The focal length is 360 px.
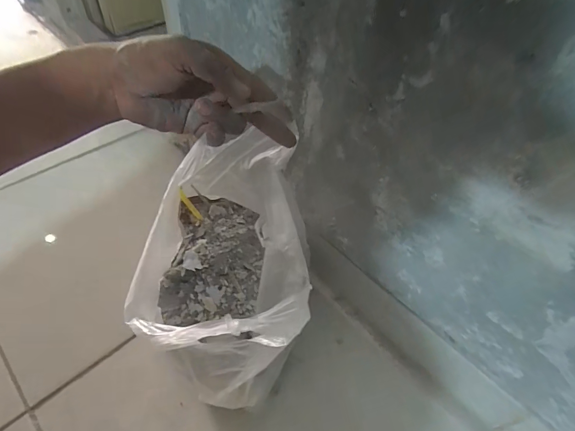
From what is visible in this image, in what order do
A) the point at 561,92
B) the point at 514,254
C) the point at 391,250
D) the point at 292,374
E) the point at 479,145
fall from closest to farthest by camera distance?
the point at 561,92 < the point at 479,145 < the point at 514,254 < the point at 391,250 < the point at 292,374

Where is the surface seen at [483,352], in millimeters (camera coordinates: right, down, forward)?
(213, 149, 391)

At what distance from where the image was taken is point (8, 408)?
1.433 ft

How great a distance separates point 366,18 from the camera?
0.284 meters

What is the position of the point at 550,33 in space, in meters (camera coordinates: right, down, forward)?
(0.154, -0.107, 0.212)

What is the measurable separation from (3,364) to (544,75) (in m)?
0.643

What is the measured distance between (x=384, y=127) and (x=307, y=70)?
105 millimetres

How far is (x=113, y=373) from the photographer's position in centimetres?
46.9

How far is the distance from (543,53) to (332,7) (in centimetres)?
16.3

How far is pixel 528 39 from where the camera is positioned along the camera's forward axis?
0.731ft

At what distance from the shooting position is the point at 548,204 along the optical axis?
26.2cm

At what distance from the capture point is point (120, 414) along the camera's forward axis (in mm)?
440

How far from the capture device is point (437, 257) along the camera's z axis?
1.221 feet

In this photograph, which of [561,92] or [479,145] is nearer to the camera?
[561,92]

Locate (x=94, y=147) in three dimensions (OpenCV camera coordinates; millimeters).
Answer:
(-387, -136, 726)

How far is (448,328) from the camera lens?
41.6cm

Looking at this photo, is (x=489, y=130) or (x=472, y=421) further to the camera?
(x=472, y=421)

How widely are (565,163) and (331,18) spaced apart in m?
0.214

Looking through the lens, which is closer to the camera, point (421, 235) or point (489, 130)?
point (489, 130)

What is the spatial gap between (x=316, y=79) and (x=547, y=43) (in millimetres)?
203

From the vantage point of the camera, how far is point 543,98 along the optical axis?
0.231 metres

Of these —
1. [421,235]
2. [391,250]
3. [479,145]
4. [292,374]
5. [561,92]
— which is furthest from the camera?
[292,374]

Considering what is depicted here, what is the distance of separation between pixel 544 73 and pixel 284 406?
429mm
